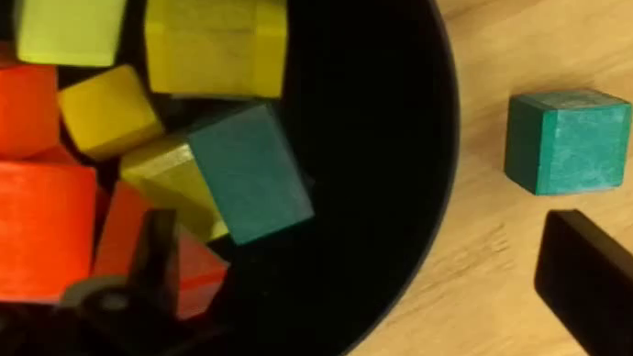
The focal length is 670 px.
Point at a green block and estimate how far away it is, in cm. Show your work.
Pixel: (252, 172)
Edges: (225, 113), (275, 232)
Size in pixels = sqrt((275 - 225)^2 + (232 - 113)^2) = 129 px
Actual size: about 4.1 cm
Distance from the camera = focal length * actual size / size in pixels = 670 * 4.1 / 129 = 21.3 cm
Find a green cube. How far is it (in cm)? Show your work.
Pixel: (582, 145)
Edges: (568, 90), (568, 194)
Size in pixels = 194 - 90 = 104 px
Actual size: about 3.8 cm
Distance from the camera = focal length * actual size / size in pixels = 670 * 3.8 / 104 = 24.5 cm
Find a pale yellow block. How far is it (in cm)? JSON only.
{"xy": [73, 5], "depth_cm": 18.8}
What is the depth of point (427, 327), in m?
0.288
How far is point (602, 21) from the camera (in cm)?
25.2
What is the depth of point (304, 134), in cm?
23.9
